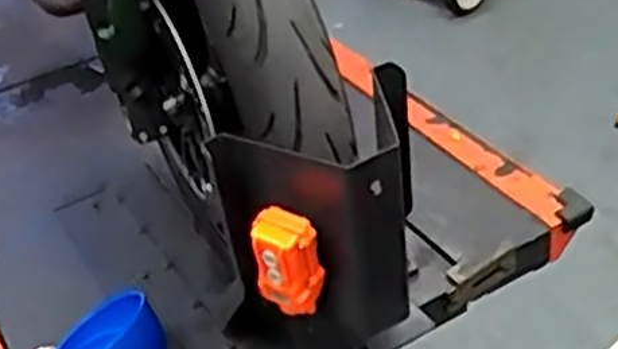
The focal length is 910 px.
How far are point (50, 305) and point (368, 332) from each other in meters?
0.548

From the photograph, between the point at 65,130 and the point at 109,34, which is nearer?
the point at 109,34

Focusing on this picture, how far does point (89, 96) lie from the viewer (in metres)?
1.854

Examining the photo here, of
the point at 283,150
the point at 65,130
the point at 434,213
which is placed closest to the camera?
the point at 283,150

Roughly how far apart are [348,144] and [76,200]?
72.3cm

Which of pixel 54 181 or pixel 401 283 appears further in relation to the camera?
pixel 54 181

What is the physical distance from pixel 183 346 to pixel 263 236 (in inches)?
17.14

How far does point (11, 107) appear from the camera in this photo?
1873 millimetres

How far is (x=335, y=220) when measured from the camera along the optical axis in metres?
0.940

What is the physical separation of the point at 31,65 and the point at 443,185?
1020mm

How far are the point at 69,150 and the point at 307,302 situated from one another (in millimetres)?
838

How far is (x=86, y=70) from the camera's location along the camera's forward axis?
75.77 inches

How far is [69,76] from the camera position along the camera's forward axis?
192.5 cm

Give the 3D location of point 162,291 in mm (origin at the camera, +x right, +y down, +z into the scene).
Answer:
(-213, 170, 1329)

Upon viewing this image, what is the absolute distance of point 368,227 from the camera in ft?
3.123

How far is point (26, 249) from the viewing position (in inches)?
57.76

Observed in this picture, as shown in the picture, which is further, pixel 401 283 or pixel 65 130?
pixel 65 130

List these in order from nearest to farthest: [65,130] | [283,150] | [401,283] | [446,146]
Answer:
[283,150] → [401,283] → [446,146] → [65,130]

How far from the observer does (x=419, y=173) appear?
1.437 metres

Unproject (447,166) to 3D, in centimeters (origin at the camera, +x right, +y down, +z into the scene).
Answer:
(21.7, -1.3, 142.6)

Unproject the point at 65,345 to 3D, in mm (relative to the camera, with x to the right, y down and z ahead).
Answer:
(-315, 222, 1188)

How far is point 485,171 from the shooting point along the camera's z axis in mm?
1485

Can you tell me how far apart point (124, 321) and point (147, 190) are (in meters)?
0.372
